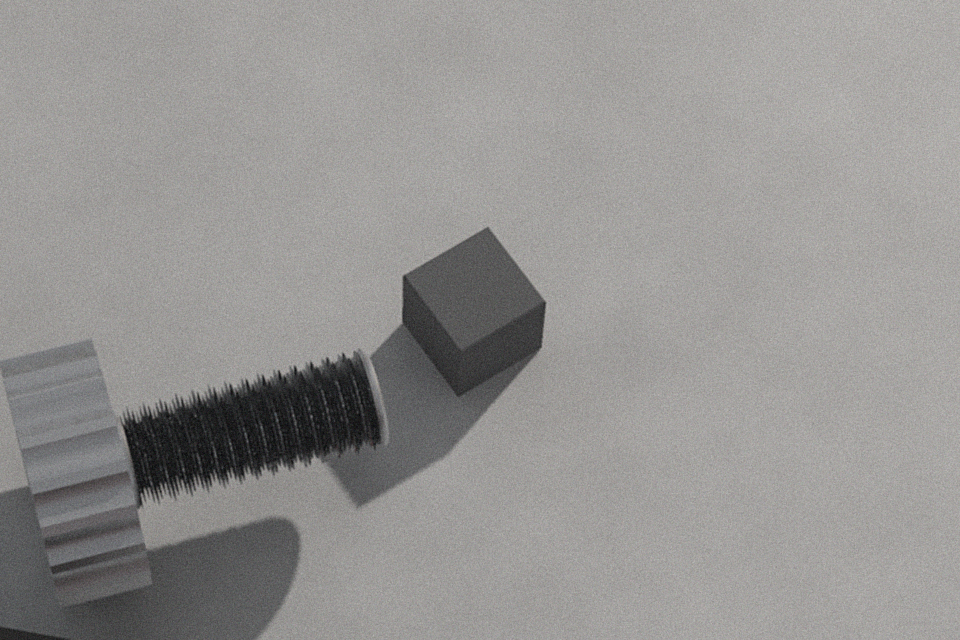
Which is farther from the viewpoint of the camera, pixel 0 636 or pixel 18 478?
pixel 18 478

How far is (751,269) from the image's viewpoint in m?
0.64

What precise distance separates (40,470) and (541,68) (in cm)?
15.4

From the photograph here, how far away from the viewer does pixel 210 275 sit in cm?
63.7

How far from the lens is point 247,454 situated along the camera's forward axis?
590 millimetres

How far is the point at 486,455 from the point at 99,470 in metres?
0.09

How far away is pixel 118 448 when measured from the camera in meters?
0.57

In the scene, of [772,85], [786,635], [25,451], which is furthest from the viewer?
[772,85]

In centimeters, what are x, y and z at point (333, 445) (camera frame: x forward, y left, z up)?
(59.2, 2.7, -2.3)

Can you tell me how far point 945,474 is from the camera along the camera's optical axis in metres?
0.62

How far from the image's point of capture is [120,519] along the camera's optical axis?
0.57 m

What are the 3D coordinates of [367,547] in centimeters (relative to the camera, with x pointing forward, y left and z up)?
(61.0, 2.2, -4.4)

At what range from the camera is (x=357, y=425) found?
0.59m

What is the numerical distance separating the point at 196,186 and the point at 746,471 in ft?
0.42

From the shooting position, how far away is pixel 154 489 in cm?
59.0

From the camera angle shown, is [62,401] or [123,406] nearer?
[62,401]

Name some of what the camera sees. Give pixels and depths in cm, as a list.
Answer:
- block (473, 311): 61.2 cm

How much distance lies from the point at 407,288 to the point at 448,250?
0.01 m
